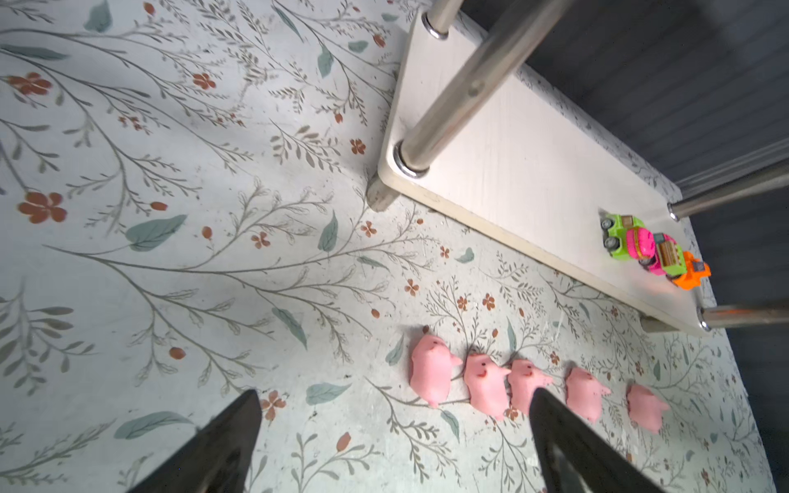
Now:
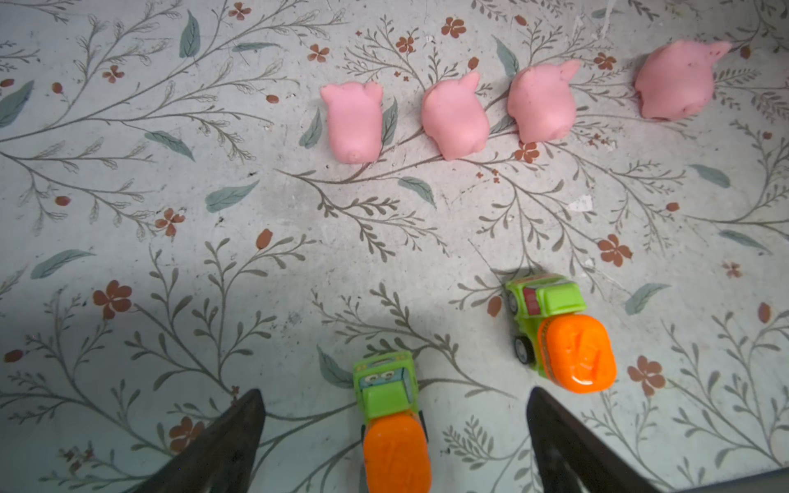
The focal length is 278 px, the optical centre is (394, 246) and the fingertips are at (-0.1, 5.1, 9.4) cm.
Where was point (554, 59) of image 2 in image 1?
[533, 347]
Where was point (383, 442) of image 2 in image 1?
out of view
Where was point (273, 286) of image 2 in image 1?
[341, 491]
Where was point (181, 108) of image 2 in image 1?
[308, 295]
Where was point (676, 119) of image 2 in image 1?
[582, 416]
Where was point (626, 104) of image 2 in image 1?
[560, 392]
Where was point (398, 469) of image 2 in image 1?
out of view
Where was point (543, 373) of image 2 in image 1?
out of view
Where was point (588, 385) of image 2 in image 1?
out of view
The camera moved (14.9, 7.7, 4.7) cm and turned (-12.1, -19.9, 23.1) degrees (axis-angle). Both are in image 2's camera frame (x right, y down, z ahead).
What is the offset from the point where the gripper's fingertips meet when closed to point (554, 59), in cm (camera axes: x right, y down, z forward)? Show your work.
Match in image 1: (533, 347)
Lens distortion: small
With the camera's turn undone = (533, 347) rotated by (12.1, 19.9, -23.1) degrees = (703, 205)
Shift in x = 703 - 554 = 149 px
Pixels from centre = 703 - 394 = 309 px
Depth = (focal length * move right - pixels from centre * move ahead) / shift = (278 * 14.9 - 309 * 4.7) / 149 = (4142.2 - 1452.3) / 149 = 2689.9 / 149 = 18.1 cm
Right of the camera: about 10.4 cm
Down from the camera: about -11.5 cm
From the fingertips = (right, down, depth) - fingertips = (10.4, -11.5, 18.1) - (-0.1, 5.1, 9.4) = (10.5, -16.6, 8.7) cm
If I closed now, would that point be between the fingertips? no
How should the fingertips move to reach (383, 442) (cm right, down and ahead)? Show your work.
Match in image 1: out of view, so can't triangulate
Depth by eye: about 10.7 cm
Right of the camera: about -0.4 cm
Down from the camera: about 7.1 cm
From the fingertips = (right, down, depth) - fingertips = (-0.4, 7.1, 10.7) - (-0.1, 5.1, 9.4) = (-0.3, 2.0, 1.3) cm
If I closed now, would that point be between the fingertips? no
